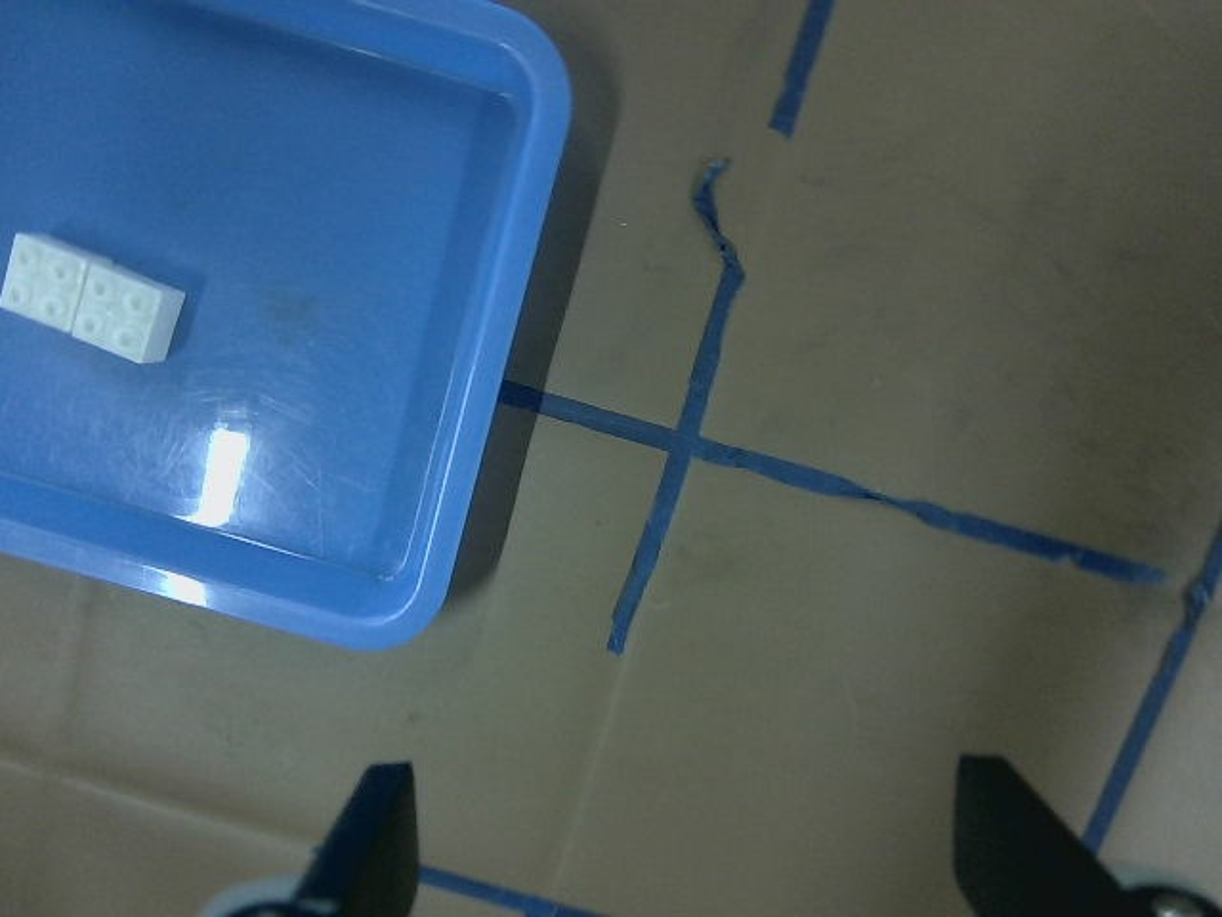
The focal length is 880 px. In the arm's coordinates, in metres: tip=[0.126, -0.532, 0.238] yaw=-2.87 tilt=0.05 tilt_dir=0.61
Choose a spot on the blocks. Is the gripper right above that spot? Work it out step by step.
Blocks: at (94, 295)
Where the gripper would land: (667, 531)
Offset right in the picture: about -0.237 m
Offset up in the picture: about 0.107 m
Picture right, in the arm's axes = (cos(yaw), sin(yaw)) = (cos(-2.87), sin(-2.87)) = (-0.963, -0.268)
Picture up, in the arm's axes = (-sin(yaw), cos(yaw)) = (0.268, -0.963)
Move = offset right * picture right + offset up * picture up = -0.237 * (-0.963, -0.268) + 0.107 * (0.268, -0.963) = (0.257, -0.040) m
New position = tip + move = (0.126, -0.532) + (0.257, -0.040) = (0.383, -0.572) m
Distance to move = sqrt(0.257^2 + (-0.040)^2) = 0.260 m
Lined up (within 0.02 m)? 0.260 >= 0.02, so no
